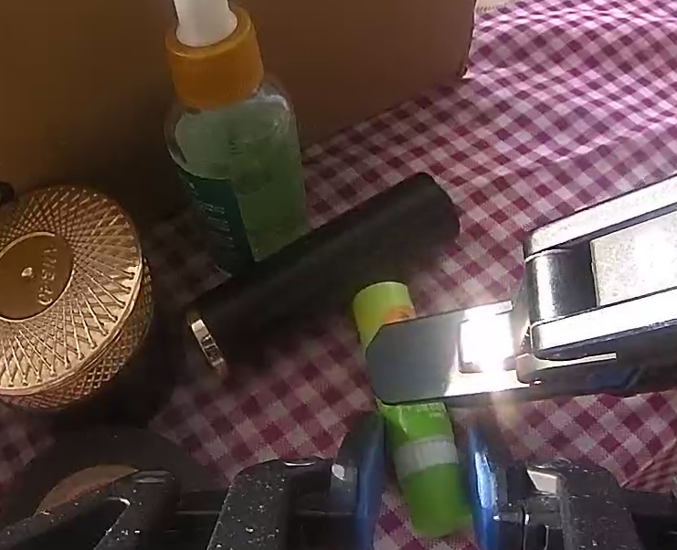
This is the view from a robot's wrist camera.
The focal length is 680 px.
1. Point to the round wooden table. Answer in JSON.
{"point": null}
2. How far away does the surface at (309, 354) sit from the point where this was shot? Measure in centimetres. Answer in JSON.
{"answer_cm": 17.8}
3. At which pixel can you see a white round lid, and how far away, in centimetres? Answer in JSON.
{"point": null, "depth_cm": null}
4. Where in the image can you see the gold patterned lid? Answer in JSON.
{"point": [47, 293]}
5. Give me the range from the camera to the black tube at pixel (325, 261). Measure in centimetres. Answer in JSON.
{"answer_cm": 17.4}
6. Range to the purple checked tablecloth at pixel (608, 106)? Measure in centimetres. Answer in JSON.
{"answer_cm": 22.3}
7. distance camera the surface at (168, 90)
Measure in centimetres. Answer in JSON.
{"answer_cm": 16.2}
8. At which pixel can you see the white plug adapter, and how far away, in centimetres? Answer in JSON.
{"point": null, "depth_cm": null}
